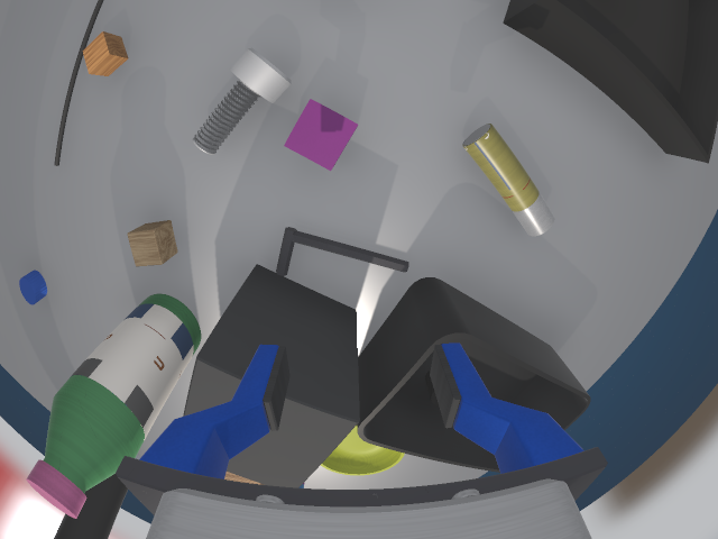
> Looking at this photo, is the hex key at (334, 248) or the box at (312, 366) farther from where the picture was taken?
hex key
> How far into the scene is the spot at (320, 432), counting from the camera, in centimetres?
12.3
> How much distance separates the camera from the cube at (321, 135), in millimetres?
139
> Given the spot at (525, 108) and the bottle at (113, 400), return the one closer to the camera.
bottle at (113, 400)
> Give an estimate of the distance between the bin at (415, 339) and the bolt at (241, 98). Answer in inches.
6.0
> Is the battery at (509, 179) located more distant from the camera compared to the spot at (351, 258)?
No.
